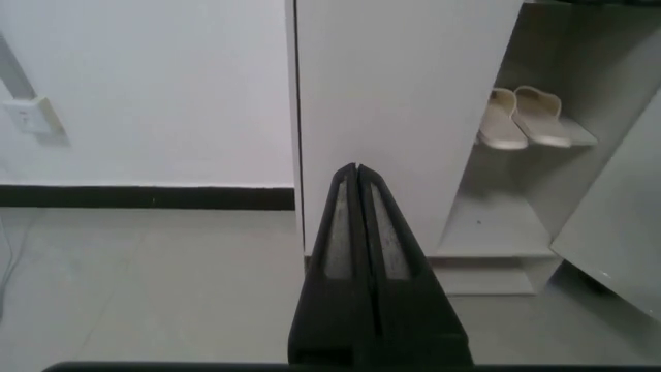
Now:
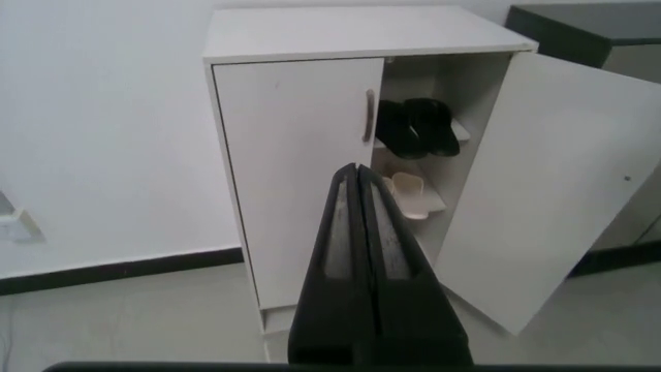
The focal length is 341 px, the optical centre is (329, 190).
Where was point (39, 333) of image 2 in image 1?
[50, 252]
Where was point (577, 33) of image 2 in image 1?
out of view
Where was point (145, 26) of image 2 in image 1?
out of view
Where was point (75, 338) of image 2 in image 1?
[85, 264]
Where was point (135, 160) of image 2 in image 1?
[173, 40]
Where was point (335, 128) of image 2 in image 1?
out of view
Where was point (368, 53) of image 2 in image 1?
out of view
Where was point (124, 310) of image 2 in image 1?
[144, 242]
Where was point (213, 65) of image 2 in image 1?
out of view
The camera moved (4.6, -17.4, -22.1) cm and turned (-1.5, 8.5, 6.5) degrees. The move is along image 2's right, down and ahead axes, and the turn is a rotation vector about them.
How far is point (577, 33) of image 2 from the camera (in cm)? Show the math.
In image 1: out of view, so can't triangulate
Estimated depth ≈ 57.2 cm
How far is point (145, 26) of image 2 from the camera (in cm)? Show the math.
In image 1: out of view, so can't triangulate
Estimated depth ≈ 59.9 cm
